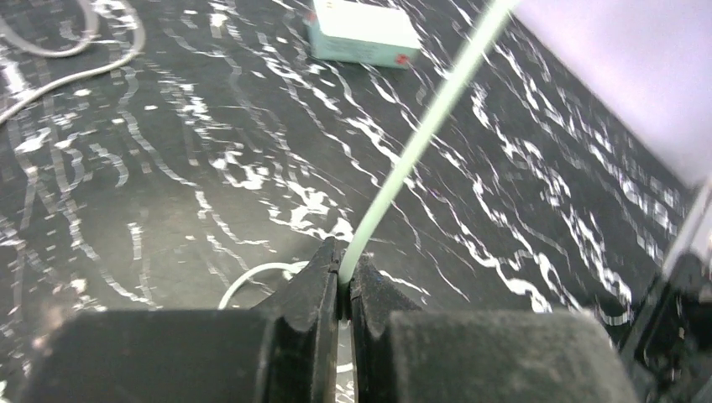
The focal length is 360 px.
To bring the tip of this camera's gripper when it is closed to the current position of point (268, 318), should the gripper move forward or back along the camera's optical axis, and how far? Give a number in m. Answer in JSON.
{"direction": "back", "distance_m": 0.114}

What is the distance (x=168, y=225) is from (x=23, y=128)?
0.402 ft

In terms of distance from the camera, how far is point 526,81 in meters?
0.502

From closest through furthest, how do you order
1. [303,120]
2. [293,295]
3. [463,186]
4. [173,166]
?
[293,295] → [173,166] → [303,120] → [463,186]

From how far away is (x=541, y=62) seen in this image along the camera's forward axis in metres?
0.538

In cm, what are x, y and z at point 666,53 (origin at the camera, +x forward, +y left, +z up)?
(50.7, -44.8, 21.4)

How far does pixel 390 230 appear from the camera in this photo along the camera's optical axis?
1.039 ft

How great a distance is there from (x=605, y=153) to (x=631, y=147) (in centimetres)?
6.9

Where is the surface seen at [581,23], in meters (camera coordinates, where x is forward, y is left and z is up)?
(0.559, -0.362, 0.282)

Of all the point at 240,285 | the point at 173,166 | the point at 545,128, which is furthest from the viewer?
the point at 545,128

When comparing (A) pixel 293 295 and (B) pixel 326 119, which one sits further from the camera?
(B) pixel 326 119

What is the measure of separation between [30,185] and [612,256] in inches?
21.02

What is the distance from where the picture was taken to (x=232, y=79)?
1.099ft

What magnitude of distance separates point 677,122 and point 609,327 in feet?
1.258

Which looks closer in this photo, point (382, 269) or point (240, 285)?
point (240, 285)

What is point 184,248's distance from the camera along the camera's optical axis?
10.01 inches

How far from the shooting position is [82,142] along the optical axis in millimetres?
263

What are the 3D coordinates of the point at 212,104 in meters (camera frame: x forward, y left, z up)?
(0.315, 0.120, 0.088)

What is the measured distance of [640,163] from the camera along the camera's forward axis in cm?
50.5

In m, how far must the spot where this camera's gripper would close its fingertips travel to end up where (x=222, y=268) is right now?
0.141

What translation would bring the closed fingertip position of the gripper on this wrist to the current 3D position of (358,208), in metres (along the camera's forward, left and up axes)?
(0.168, -0.011, 0.015)

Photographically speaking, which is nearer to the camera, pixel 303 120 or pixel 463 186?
pixel 303 120

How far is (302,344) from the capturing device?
0.043 m

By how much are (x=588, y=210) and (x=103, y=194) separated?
0.482 m

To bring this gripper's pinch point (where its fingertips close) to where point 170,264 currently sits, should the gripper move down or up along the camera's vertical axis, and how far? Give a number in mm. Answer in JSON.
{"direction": "down", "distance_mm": 23}

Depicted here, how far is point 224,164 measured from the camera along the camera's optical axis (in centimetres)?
29.3

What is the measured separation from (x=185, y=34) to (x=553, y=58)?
0.525 metres
